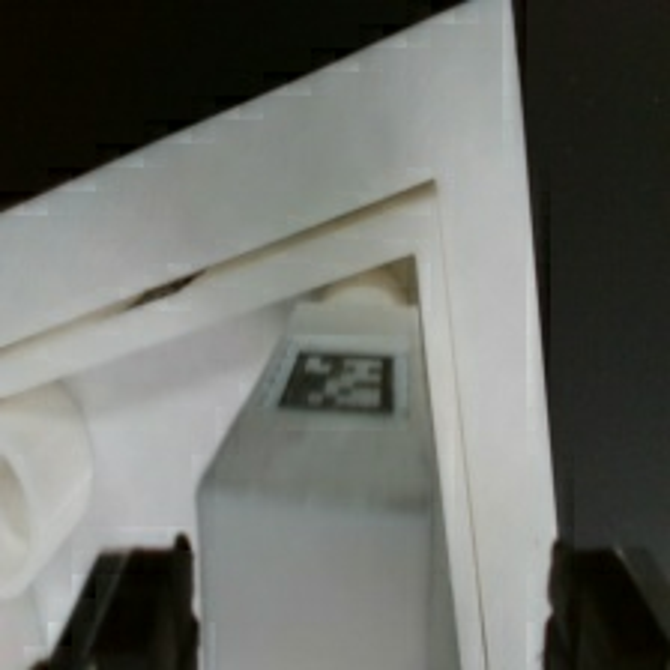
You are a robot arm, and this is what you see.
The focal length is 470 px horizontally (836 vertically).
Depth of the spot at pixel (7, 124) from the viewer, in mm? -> 154 millimetres.
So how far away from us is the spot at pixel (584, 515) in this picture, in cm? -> 14.8 centimetres.
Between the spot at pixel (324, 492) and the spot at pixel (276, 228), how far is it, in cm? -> 6.4 centimetres.
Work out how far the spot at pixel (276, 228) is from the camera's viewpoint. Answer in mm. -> 120 millimetres.
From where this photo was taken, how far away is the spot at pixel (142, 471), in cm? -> 16.5 centimetres.
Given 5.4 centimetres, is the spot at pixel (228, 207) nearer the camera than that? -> Nope.
